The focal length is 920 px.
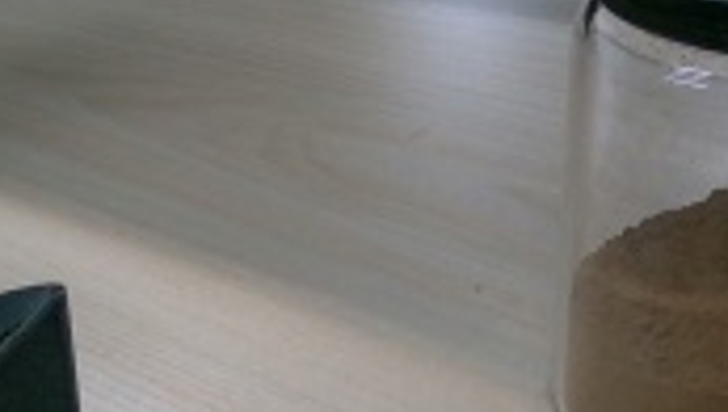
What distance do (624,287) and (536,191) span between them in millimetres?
113

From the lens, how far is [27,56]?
367 mm

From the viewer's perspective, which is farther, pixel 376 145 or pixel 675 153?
pixel 376 145

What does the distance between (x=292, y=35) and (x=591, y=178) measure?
240 mm

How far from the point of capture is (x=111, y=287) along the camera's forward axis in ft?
0.769

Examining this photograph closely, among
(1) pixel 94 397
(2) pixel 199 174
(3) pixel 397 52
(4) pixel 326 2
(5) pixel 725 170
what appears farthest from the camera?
(4) pixel 326 2

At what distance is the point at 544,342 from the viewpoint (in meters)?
0.205

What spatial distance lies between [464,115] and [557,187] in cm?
5.2

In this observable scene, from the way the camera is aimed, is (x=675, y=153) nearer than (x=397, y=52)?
Yes

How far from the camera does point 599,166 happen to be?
0.473 ft

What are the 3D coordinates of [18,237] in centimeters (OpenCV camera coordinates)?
(-9.6, 0.9, 25.7)

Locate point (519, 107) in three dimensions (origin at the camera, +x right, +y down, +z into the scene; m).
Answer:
(0.052, -0.032, 0.304)

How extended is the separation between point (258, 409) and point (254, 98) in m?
0.153

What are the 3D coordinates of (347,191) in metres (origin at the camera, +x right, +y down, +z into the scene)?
(-0.005, -0.004, 0.267)

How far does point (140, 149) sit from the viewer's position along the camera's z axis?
29.6 cm

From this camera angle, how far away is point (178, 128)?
30.8 centimetres

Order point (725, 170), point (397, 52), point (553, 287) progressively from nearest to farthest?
point (725, 170) → point (553, 287) → point (397, 52)

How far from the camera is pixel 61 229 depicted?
260 mm

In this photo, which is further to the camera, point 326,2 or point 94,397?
point 326,2

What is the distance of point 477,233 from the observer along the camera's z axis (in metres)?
0.244

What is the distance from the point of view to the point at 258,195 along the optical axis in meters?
0.268

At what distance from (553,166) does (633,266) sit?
12.9 centimetres

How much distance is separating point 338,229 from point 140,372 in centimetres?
6.9
